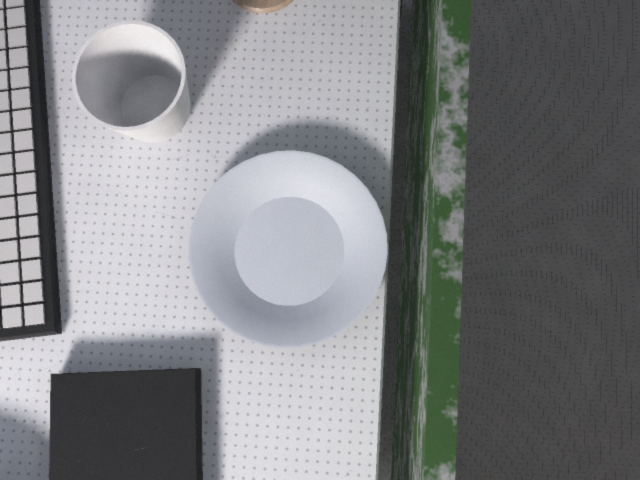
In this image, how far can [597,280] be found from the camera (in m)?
1.40

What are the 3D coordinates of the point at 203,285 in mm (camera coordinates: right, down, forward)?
(-96, 38, 713)

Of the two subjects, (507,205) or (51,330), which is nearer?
(51,330)

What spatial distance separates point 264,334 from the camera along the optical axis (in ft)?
2.31

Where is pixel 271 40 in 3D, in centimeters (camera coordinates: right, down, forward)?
(-4.3, -17.7, 76.4)

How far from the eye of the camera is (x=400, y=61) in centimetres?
147.4

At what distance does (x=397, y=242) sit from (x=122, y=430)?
0.80 meters

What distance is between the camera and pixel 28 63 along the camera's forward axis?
75.9 cm

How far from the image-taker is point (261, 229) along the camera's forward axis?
0.73m

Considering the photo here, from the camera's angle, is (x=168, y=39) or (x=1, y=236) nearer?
(x=168, y=39)

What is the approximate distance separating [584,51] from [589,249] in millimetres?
339

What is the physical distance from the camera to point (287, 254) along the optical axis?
729 mm

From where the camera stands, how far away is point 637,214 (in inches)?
55.43

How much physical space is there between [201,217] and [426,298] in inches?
8.28

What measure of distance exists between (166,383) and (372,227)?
8.31 inches

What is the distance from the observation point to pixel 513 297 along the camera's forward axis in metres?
1.40

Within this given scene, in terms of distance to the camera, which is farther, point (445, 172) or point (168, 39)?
point (168, 39)

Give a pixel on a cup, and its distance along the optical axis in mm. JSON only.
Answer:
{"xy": [133, 81], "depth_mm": 760}
